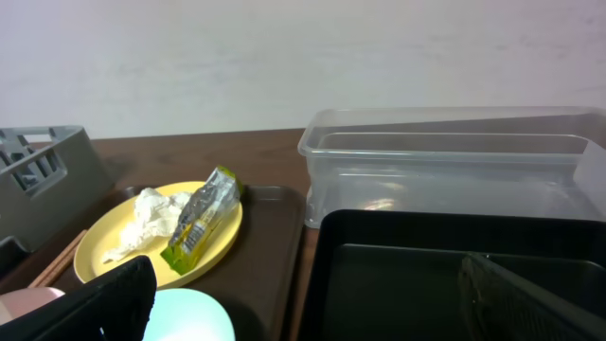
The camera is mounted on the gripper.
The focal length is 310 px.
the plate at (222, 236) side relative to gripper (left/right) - Left
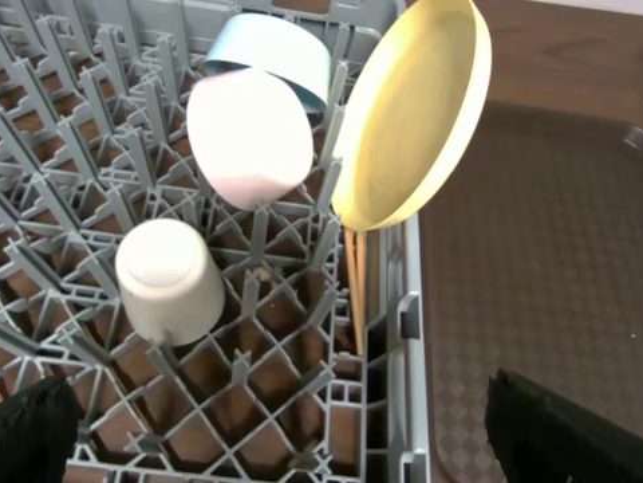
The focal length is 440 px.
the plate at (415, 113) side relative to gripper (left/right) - Right
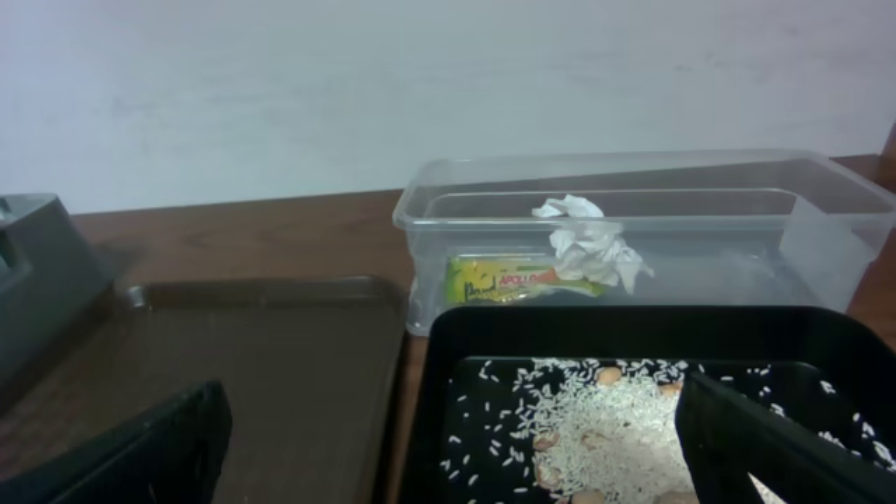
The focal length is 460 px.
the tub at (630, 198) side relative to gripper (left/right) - Right
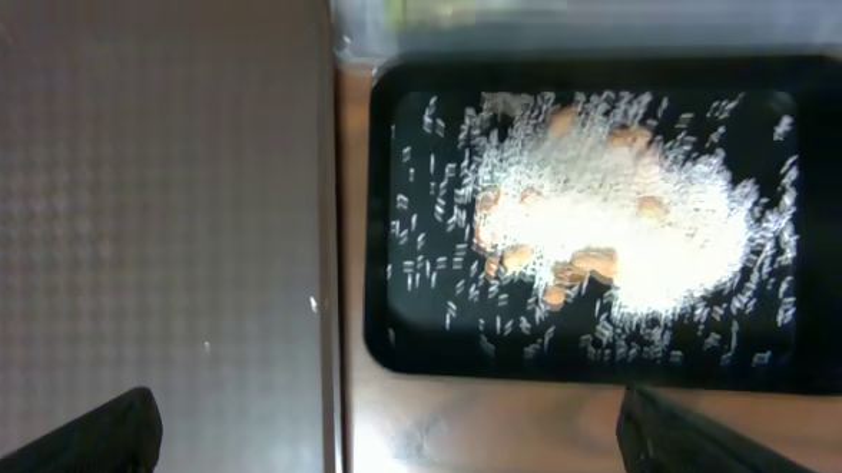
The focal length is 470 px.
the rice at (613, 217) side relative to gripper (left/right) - Right
